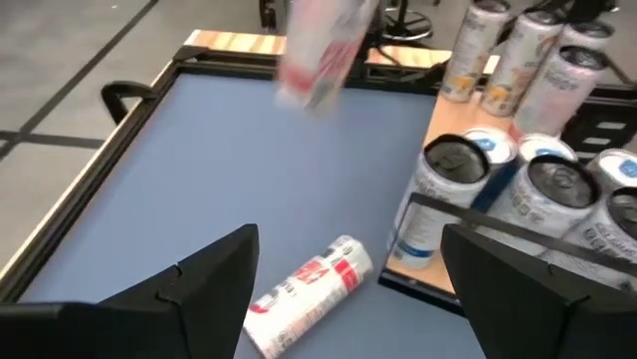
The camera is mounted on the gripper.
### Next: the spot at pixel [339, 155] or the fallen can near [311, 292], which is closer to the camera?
The fallen can near [311, 292].

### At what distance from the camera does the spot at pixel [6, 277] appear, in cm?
Around 37.5 centimetres.

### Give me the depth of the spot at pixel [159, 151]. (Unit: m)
Around 0.541 metres.

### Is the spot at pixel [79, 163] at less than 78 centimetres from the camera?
No.

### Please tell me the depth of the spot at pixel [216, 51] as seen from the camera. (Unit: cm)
Around 72.5 centimetres.

